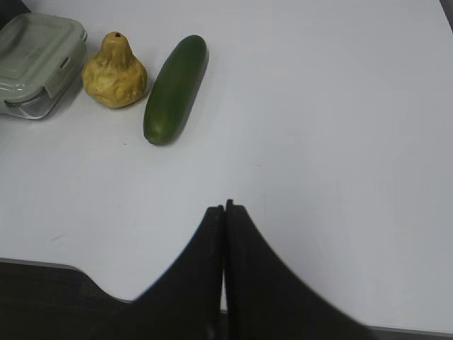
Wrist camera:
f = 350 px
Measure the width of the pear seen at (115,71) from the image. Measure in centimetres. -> 7 cm
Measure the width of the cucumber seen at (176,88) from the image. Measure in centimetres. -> 5 cm
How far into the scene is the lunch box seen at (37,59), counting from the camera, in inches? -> 16 in
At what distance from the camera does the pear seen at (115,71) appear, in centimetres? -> 40 cm
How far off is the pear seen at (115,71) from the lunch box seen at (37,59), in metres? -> 0.09 m
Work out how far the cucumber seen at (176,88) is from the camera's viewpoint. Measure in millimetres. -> 411 mm
